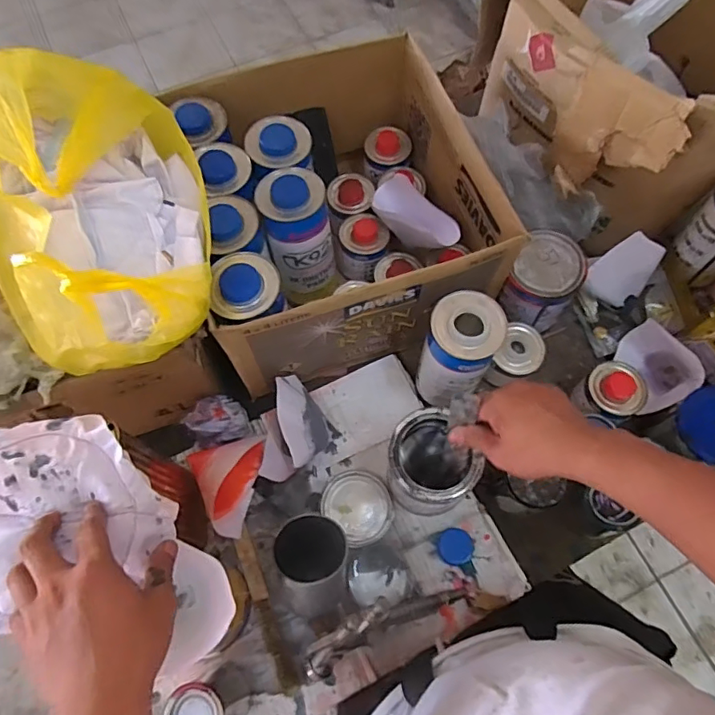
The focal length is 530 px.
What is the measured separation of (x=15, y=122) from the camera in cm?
47.9

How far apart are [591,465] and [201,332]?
39.7 cm

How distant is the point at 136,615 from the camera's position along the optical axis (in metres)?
0.359

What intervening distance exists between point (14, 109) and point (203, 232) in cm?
19.3

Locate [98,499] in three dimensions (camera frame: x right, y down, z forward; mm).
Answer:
(-213, 117, 438)

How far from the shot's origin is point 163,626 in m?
0.368

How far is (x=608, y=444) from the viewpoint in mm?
416

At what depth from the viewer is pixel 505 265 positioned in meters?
0.632

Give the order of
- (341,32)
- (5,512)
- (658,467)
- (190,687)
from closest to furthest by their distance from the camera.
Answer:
(658,467)
(5,512)
(190,687)
(341,32)

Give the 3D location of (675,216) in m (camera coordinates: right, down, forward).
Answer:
(0.444, -0.198, 0.741)

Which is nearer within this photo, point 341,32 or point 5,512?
point 5,512

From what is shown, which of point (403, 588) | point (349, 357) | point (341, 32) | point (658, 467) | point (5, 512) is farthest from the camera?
point (341, 32)

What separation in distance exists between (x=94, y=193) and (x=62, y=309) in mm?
143

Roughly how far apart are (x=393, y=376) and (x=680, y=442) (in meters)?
0.360

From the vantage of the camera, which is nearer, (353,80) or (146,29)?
(353,80)

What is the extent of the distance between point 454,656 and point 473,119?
72.0 cm

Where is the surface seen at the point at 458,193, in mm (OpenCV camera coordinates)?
(140, -226, 731)

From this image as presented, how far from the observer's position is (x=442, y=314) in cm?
58.2

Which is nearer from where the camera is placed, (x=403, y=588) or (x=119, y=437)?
(x=119, y=437)

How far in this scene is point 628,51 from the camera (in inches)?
26.66

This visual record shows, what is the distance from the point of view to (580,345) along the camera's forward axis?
30.84 inches

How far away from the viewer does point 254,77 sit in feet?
2.479

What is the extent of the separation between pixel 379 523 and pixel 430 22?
6.694 ft
